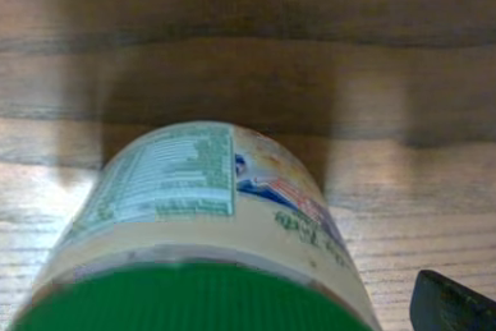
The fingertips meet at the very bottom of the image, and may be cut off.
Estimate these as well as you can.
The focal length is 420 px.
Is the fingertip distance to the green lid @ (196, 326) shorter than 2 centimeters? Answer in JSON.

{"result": false}

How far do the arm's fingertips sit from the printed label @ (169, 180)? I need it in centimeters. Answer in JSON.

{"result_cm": 3.8}

